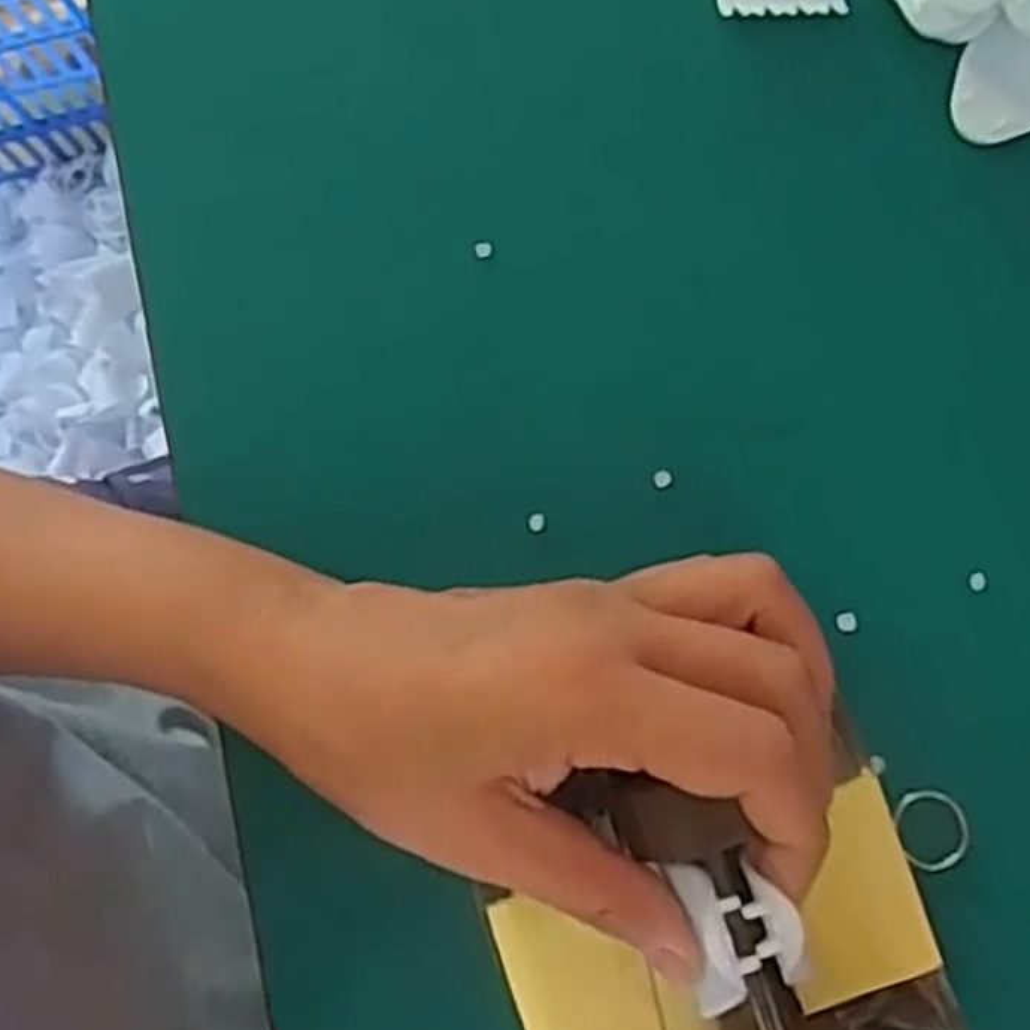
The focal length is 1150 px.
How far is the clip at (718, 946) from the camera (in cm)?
26.8
